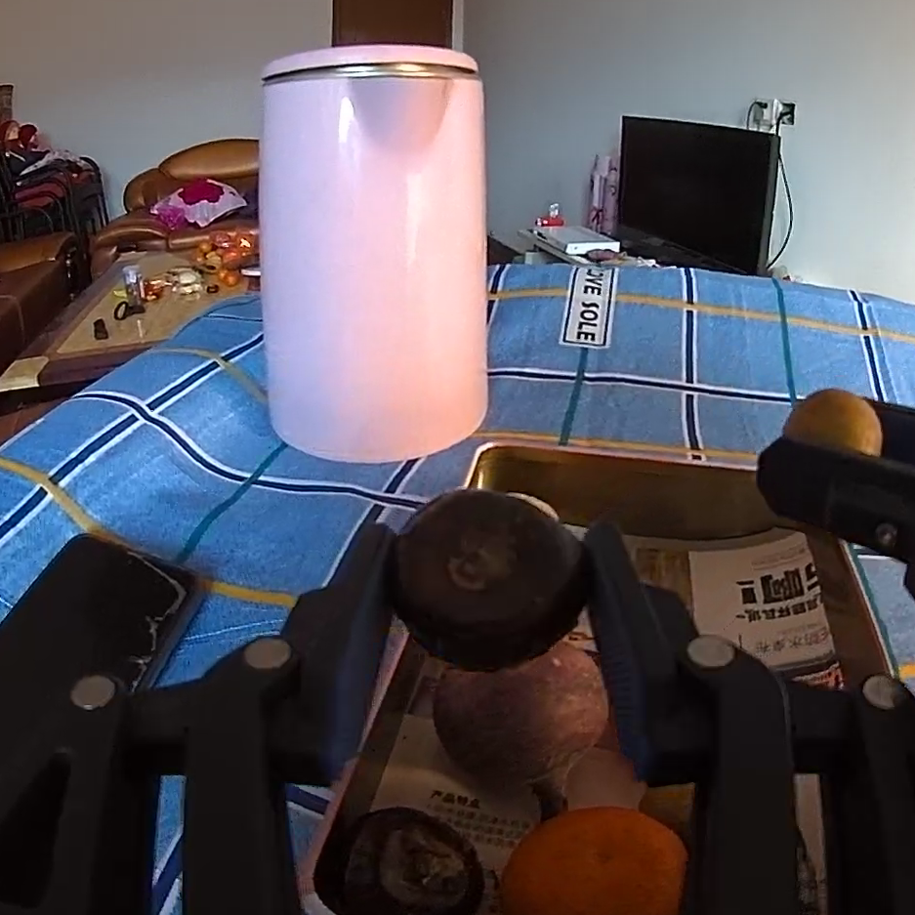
To put the dark television near (698, 189) where the tall pale pink kettle near (376, 253) is, should it go right or left in the photo?
left

Horizontal direction for moving the blue checked cloth near (799, 356) to the bright orange citrus fruit near (596, 872)? (left/right)
left

Is the tall pale pink kettle near (376, 253) wider than what fits between fingers that open to 8 centimetres? (yes/no)
yes

Going by the picture alone, is the bright orange citrus fruit near (596, 872) up or down from the dark television near (698, 189)? One word.
down

